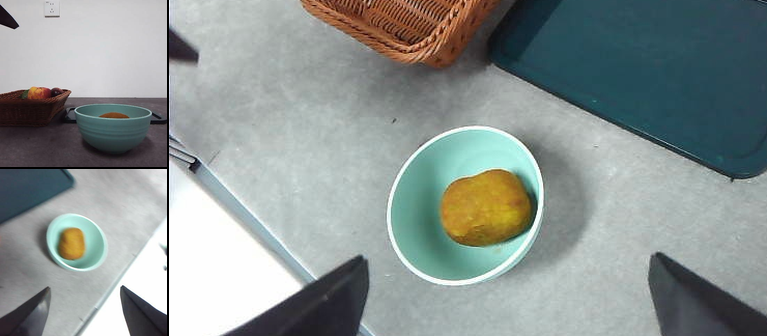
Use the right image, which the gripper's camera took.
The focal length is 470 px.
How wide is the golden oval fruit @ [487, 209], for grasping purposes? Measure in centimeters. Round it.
7 cm
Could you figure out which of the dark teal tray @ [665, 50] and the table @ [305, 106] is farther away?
The table
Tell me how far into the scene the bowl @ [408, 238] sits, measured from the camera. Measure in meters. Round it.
0.37 m
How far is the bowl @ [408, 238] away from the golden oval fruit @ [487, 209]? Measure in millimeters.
73 mm
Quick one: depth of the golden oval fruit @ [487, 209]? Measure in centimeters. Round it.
34 cm
